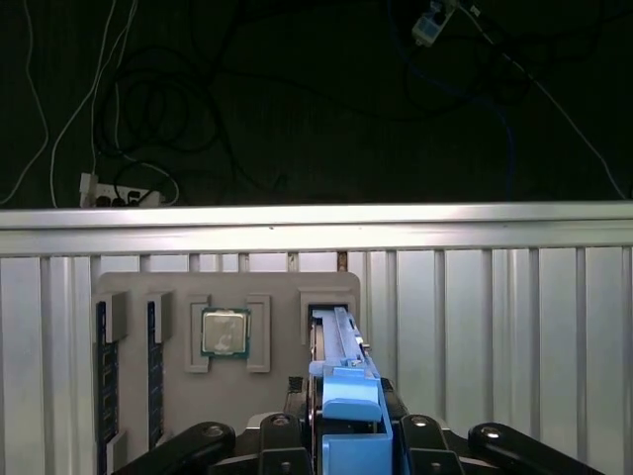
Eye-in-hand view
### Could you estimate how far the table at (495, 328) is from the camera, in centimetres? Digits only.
32

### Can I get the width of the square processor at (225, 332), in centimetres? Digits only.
4

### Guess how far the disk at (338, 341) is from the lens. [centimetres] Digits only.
18

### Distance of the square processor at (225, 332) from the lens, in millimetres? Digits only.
296

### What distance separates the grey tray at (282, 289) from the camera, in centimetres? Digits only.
31

